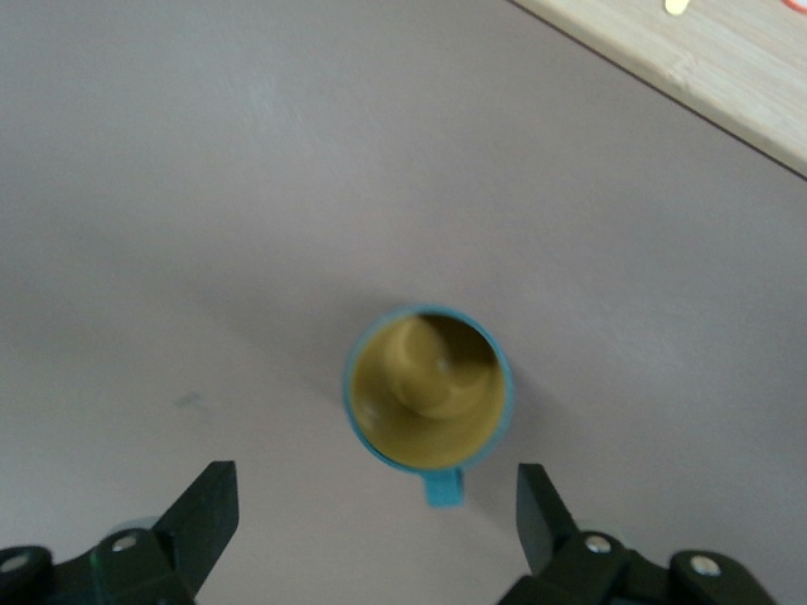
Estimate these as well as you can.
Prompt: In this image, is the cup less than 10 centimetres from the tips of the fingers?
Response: no

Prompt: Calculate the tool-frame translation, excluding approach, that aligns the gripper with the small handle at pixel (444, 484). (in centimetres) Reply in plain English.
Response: The gripper should go 2.9 centimetres right and 3.4 centimetres down.

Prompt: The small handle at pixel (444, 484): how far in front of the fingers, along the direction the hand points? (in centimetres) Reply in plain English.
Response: 8.0 centimetres in the pointing direction.

